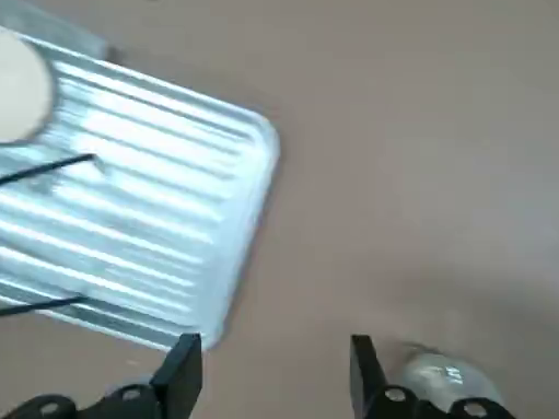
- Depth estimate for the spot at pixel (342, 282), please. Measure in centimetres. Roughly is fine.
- Its depth is about 34 cm.
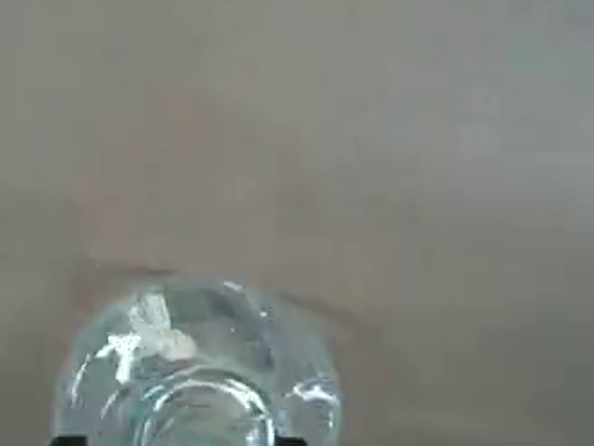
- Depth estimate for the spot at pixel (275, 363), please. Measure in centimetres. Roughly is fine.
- Its depth is about 21 cm.
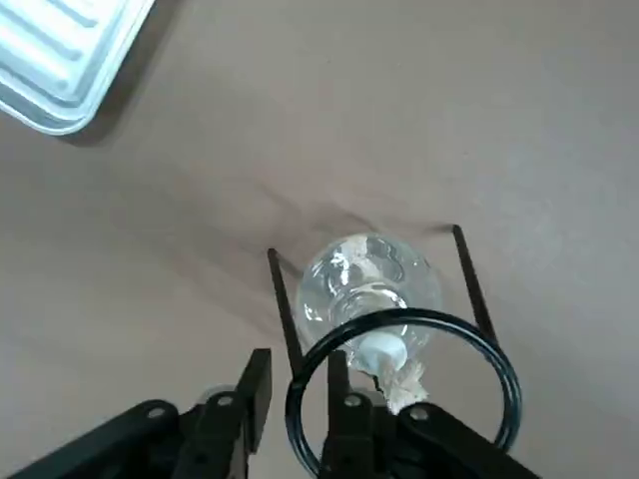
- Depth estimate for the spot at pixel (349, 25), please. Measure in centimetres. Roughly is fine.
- Its depth is about 21 cm.
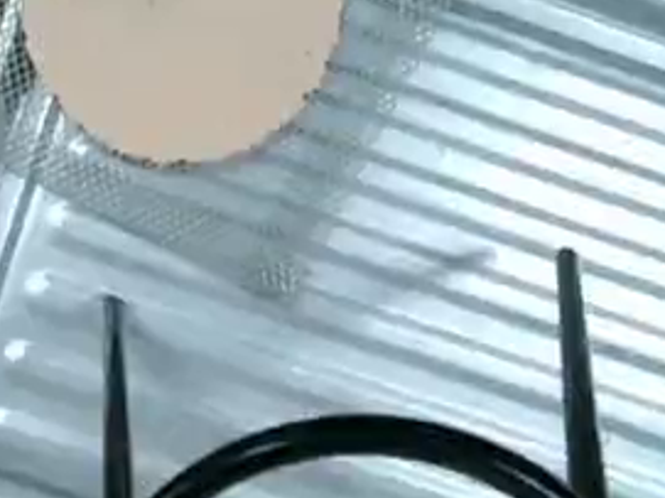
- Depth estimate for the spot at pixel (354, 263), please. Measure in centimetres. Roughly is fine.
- Its depth is about 27 cm.
